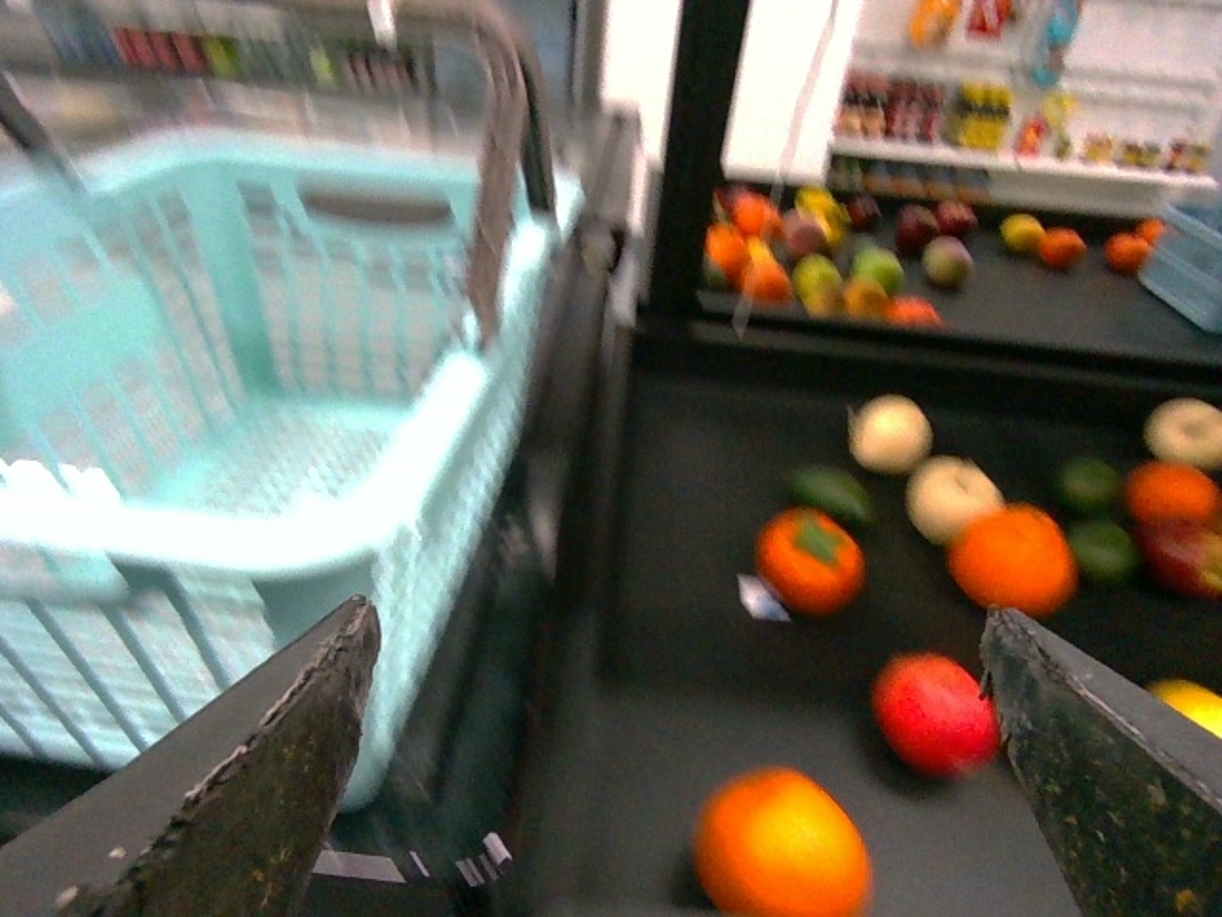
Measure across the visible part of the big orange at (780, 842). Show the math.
Real size ≈ 9.8 cm
Edge pixels: (695, 842), (863, 842)
Size in pixels = 863 - 695 = 168 px
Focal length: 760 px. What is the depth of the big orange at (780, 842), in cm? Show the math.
Depth = focal length × real size / size in pixels = 760 × 9.8 / 168 = 44.3 cm
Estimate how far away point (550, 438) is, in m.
0.602
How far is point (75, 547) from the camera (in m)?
0.198
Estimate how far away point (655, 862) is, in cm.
48.9
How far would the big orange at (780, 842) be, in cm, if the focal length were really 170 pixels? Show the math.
Depth = focal length × real size / size in pixels = 170 × 9.8 / 168 = 9.9 cm
